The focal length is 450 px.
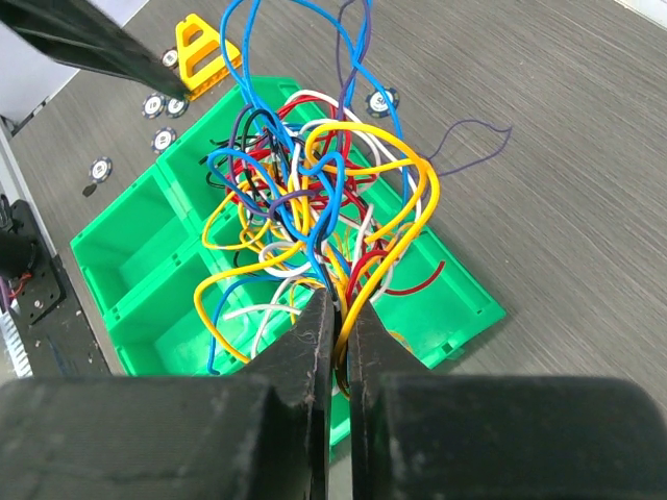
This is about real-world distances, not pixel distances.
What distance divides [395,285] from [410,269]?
2.3 centimetres

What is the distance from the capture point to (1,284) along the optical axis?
0.67 metres

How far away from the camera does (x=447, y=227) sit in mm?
455

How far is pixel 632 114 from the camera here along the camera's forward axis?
41.6 centimetres

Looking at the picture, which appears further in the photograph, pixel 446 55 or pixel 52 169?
pixel 52 169

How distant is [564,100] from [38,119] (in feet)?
2.56

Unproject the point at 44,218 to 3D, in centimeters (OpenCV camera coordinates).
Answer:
(-43.0, -4.7, 68.3)

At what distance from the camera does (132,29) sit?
719 millimetres

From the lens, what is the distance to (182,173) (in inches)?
20.42

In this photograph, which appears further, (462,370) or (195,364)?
(195,364)

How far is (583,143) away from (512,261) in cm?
13.6

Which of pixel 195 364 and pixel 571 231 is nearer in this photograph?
pixel 571 231

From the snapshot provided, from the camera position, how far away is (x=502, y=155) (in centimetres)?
45.3

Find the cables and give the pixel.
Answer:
(323, 199)

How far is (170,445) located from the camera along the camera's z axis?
0.03m

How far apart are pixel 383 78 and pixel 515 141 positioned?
174 millimetres

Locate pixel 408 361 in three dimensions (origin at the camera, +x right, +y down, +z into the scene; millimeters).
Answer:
(15, 22, 87)

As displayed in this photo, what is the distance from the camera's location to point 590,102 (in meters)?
0.43
